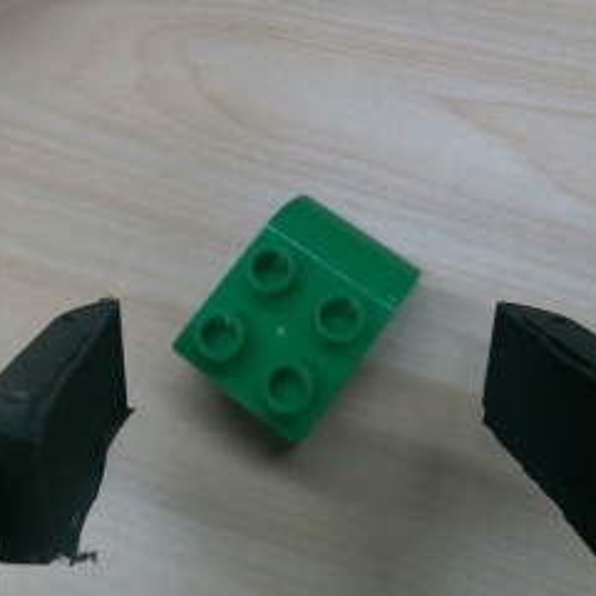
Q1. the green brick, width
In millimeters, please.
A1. 43

